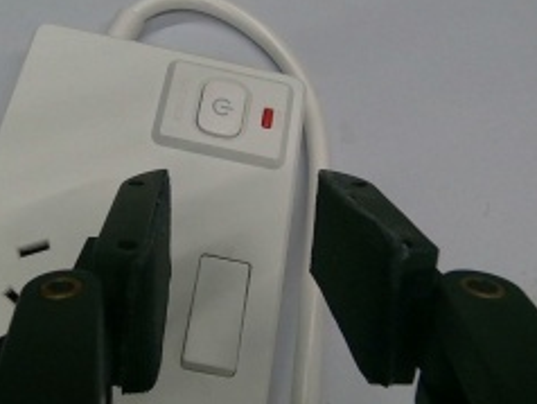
The white power strip would fall on which page of a book spread, left or right, if the image is printed mirrored?

right

If the gripper were directly over the white power button at <222, 111> but should be over the white power strip, which way should it shift to correct the error, right or left?

left

